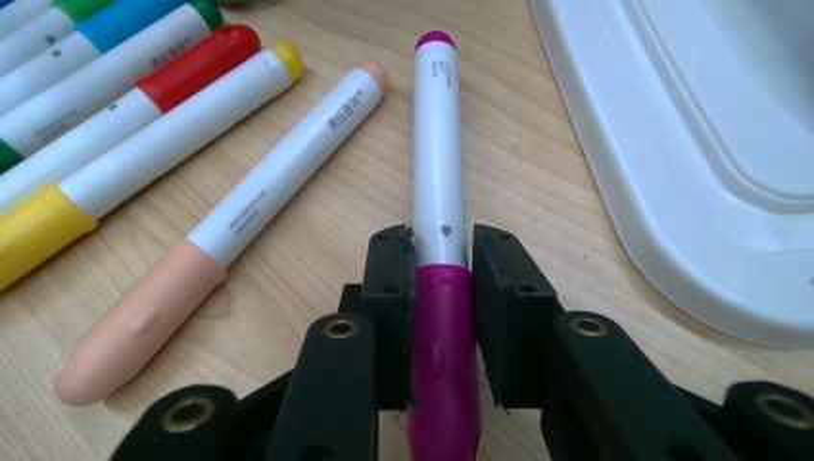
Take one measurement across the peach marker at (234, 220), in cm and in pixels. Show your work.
Real size ≈ 13.7 cm
Edge pixels: (67, 402), (378, 65)
Size in the image = √((378 - 67)² + (402 - 65)²) = 459 px
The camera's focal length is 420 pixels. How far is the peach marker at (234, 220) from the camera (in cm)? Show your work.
Depth = focal length · real size / size in the image = 420 · 13.7 / 459 = 12.5 cm
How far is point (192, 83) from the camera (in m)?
0.15
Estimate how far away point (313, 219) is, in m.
0.14
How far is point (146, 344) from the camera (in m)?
0.11
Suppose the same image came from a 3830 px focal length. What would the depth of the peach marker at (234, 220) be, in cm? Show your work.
Depth = focal length · real size / size in the image = 3830 · 13.7 / 459 = 114.3 cm
